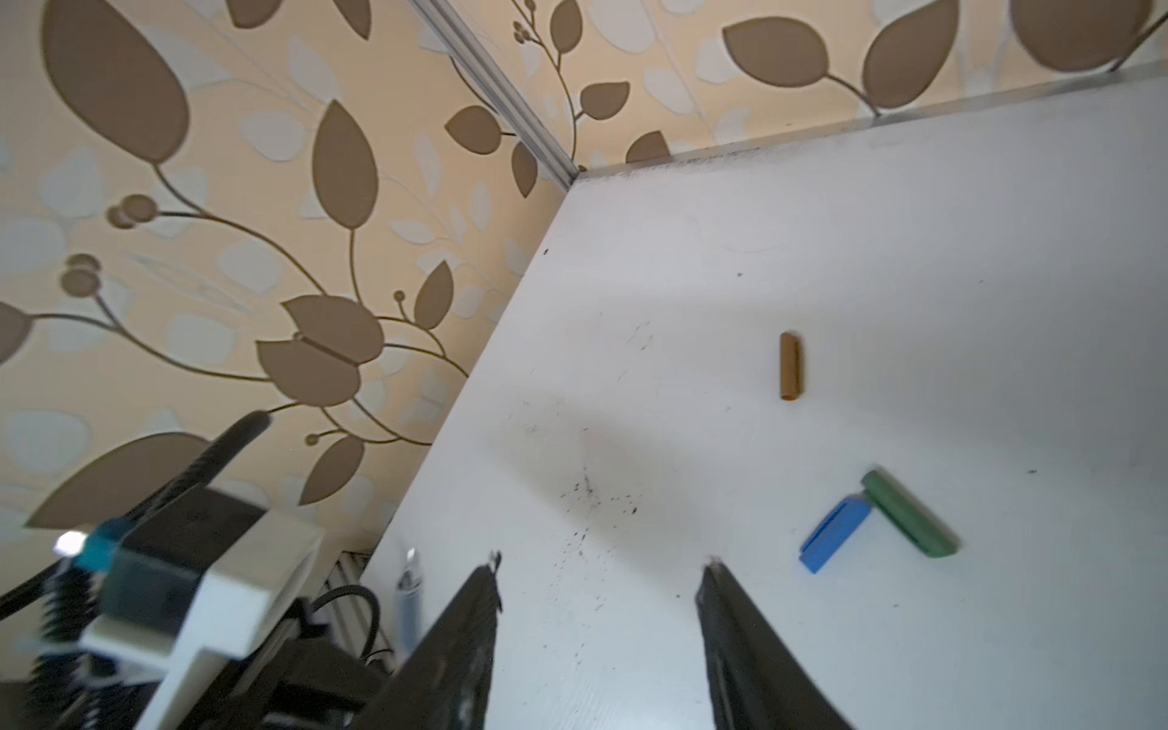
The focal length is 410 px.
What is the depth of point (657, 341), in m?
0.46
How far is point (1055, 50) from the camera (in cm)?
33.3
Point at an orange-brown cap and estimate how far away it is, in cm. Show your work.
Position in the image: (791, 367)
Edges: (791, 333), (791, 401)
Size in the image = 401 - 333 = 68 px
Actual size ~ 5.8 cm
Depth = focal length * actual size / size in the image = 410 * 5.8 / 68 = 35.0 cm
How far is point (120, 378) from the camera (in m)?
0.46
